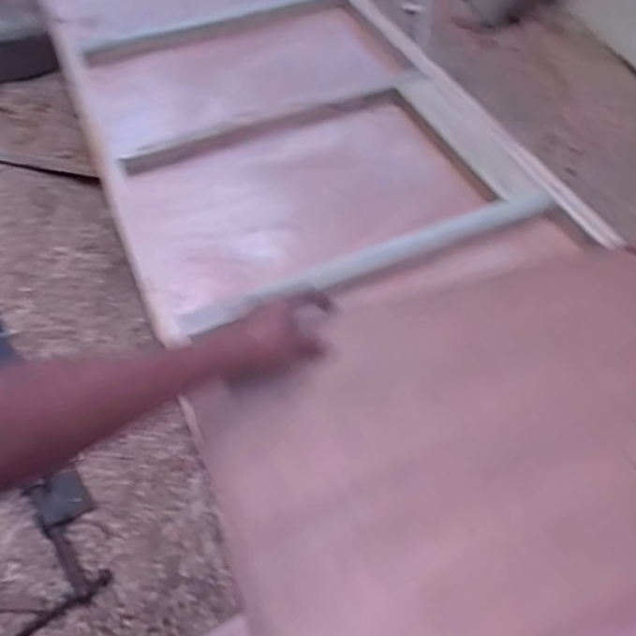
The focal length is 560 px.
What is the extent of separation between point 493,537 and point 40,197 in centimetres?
108.5

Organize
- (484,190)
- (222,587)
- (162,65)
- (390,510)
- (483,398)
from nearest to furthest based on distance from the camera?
(390,510) < (483,398) < (222,587) < (484,190) < (162,65)

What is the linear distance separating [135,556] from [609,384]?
660mm

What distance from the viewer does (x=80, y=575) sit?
0.76 m

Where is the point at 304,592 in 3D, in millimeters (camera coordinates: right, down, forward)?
(-11, 248, 513)

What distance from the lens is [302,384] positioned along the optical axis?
624 millimetres

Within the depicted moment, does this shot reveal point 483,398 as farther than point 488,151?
No

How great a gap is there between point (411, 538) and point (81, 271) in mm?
815

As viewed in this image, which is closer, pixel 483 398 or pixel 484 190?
pixel 483 398

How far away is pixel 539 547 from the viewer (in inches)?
21.41

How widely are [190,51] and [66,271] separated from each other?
0.58 meters

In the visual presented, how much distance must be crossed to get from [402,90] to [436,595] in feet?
3.03

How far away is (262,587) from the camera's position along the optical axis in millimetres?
509

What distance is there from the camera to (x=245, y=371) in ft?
1.97

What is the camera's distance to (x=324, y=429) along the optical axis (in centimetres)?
60.5

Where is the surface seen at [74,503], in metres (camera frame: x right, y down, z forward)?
(-0.344, 0.263, 0.816)

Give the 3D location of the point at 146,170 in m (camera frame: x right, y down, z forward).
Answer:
(-0.304, -0.264, 1.012)

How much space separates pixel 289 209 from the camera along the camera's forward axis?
0.95m

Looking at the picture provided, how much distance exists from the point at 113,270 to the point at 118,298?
2.22 inches

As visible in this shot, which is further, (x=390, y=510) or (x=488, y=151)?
(x=488, y=151)

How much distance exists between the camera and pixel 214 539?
78.9 cm

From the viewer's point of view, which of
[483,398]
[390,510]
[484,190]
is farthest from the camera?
[484,190]

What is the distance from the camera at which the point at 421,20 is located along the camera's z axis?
1532 millimetres
